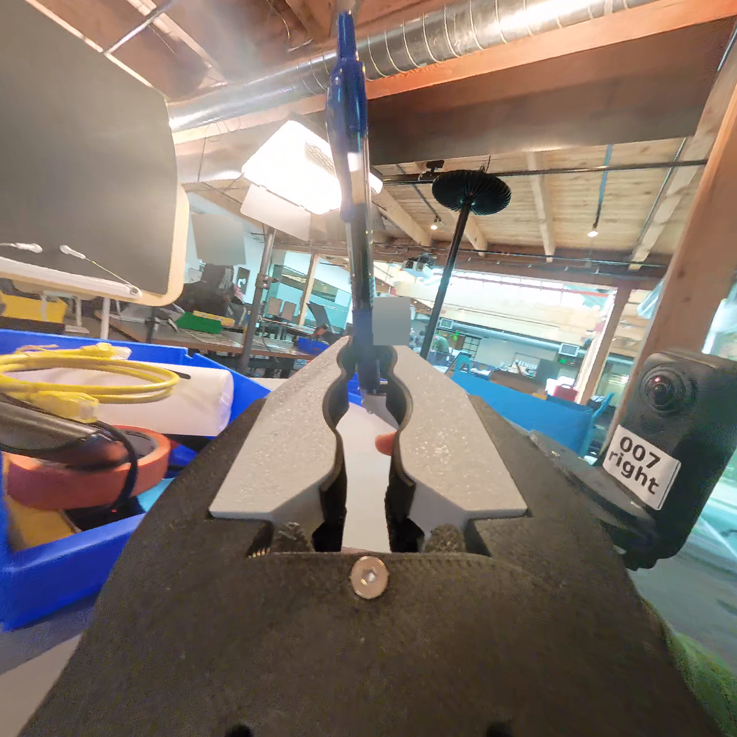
**Question:** Could you estimate how much farther the surface at <575, 95> is from the camera than the surface at <465, 481>, in meters?
**Answer:** I'd say 1.70 meters.

**Question:** In this picture, how far from the camera is the surface at <28, 83>, in meters?
**Answer:** Somewhere near 0.42 meters.

**Question:** Could you estimate how far the surface at <592, 49> is from the camera, in meters?
**Answer:** 1.70 meters.

**Question:** Determine whether the surface at <314, 85> is positioned farther from the camera than the surface at <128, 33>. Reply YES or NO.
**Answer:** NO.

**Question:** What depth does the camera see the surface at <716, 543> at, in meters?
**Answer:** It's roughly 2.90 meters from the lens.

**Question:** How far is the surface at <592, 49> to the surface at <465, 481>, in meters?
**Answer:** Roughly 2.70 meters.

